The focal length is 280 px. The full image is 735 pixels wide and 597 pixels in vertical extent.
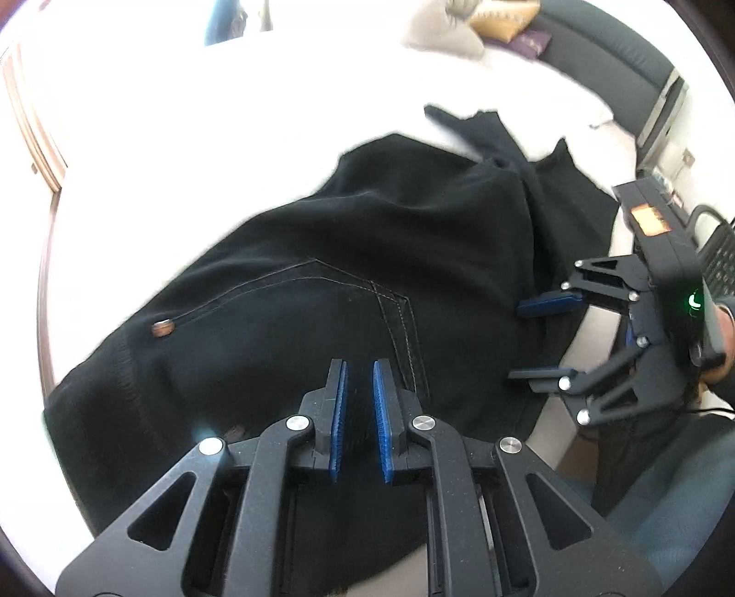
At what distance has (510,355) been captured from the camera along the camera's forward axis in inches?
6.83

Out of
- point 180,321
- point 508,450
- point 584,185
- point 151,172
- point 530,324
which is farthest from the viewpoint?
point 584,185

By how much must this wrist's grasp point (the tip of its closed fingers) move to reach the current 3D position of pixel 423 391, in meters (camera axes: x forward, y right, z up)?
(0.019, 0.034, -0.018)

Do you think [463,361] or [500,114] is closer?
[463,361]

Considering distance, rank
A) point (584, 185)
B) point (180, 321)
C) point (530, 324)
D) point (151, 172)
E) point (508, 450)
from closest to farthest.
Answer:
point (508, 450) → point (180, 321) → point (530, 324) → point (151, 172) → point (584, 185)

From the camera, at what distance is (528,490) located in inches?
1.80

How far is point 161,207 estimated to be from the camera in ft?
0.733

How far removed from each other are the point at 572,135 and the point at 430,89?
423mm

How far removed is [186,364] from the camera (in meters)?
0.129

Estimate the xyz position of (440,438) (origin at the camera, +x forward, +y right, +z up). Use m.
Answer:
(0.068, 0.021, -0.038)

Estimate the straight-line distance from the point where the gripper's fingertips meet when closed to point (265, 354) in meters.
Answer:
0.048

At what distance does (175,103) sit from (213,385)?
61.2 cm

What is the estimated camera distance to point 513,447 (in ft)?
0.199

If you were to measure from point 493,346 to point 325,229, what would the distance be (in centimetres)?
13.2

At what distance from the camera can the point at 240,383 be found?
0.126 m

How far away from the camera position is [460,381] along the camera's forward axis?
0.518 feet

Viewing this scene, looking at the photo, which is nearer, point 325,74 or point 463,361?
point 463,361

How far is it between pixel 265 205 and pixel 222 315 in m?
0.124

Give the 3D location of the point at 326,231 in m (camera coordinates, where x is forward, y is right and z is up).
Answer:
(0.171, -0.022, 0.042)

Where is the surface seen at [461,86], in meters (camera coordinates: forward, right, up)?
(0.519, 0.243, 0.520)

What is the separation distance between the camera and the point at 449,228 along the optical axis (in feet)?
0.586

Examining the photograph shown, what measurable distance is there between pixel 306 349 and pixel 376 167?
14.6 cm

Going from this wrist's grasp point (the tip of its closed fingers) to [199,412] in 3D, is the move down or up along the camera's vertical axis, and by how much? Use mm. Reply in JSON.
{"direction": "down", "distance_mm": 25}

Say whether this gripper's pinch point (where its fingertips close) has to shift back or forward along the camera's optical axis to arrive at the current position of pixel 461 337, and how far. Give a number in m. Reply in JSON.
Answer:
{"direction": "forward", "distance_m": 0.036}

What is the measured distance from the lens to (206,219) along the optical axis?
21.7 centimetres

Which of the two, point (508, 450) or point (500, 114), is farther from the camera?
point (500, 114)

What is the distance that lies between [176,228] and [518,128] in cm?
58.5
